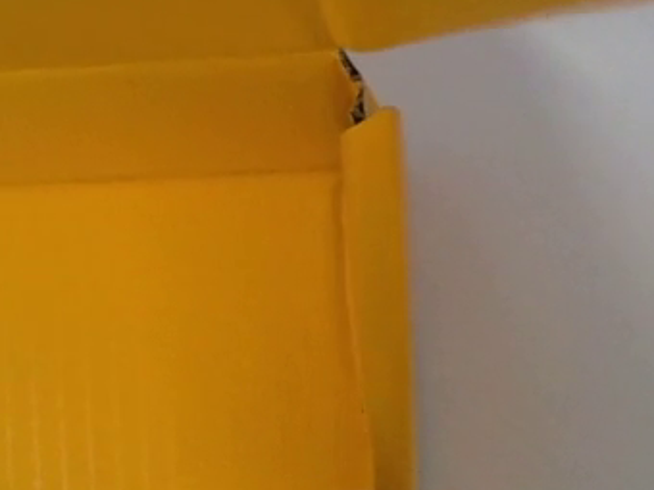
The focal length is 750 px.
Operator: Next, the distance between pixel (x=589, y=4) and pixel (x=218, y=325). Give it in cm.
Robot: approx. 8.1 cm
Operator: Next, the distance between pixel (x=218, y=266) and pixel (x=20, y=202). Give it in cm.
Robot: approx. 3.5 cm
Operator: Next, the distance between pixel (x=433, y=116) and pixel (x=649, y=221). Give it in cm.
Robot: approx. 4.0 cm
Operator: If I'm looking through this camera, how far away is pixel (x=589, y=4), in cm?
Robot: approx. 12.2 cm
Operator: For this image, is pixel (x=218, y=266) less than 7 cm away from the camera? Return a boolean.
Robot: false
